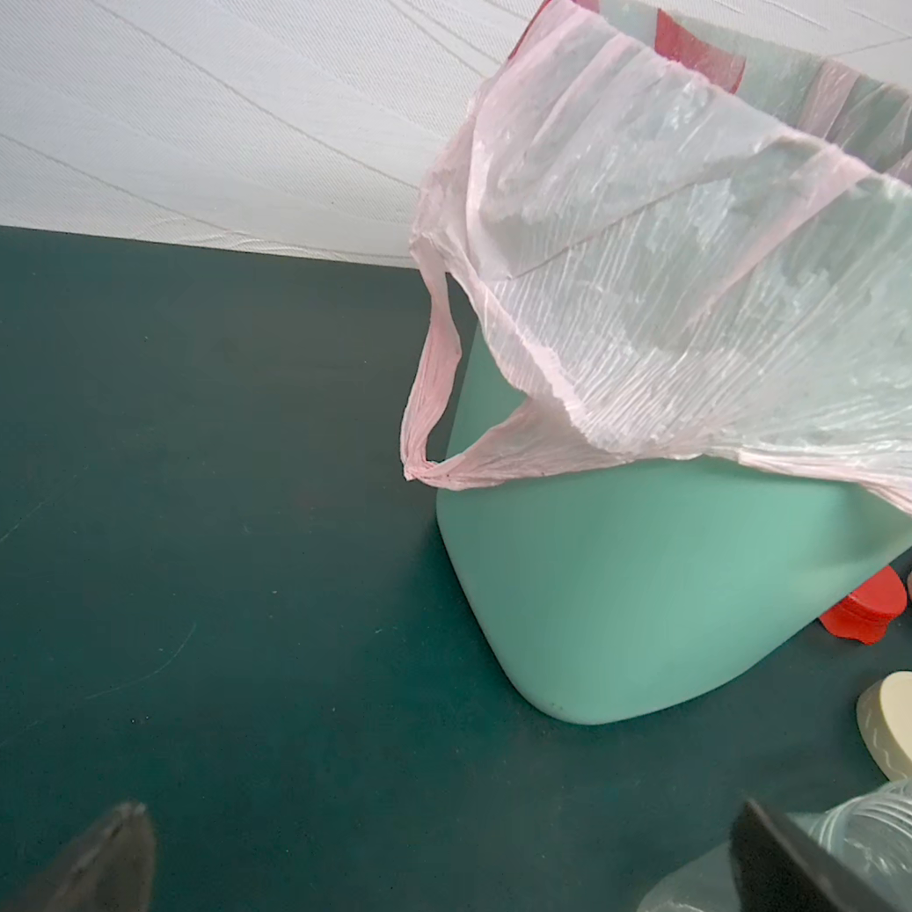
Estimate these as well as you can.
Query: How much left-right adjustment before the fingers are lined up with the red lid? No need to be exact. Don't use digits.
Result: right: twenty-nine centimetres
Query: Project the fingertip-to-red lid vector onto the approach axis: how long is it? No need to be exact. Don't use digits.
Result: twenty-seven centimetres
